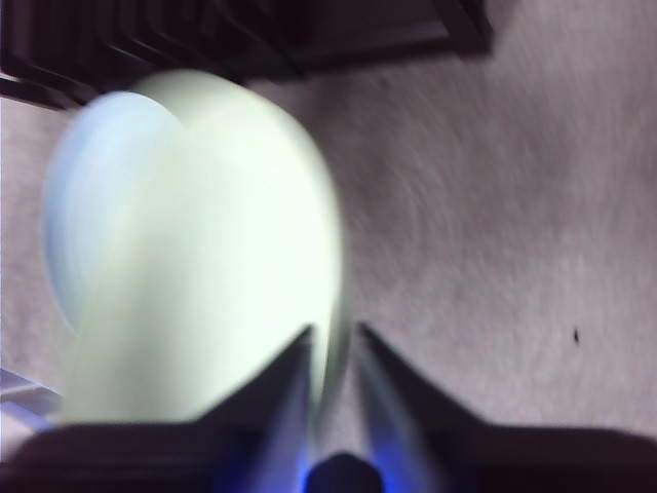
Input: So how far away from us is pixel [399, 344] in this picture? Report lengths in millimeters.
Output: 265 mm.
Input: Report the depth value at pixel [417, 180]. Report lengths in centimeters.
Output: 26 cm.
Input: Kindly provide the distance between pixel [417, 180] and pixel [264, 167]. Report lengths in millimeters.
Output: 104 mm.
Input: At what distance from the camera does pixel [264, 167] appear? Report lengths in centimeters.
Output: 19 cm.
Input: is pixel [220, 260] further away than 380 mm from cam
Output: No.
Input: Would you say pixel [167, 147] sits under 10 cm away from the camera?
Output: No.
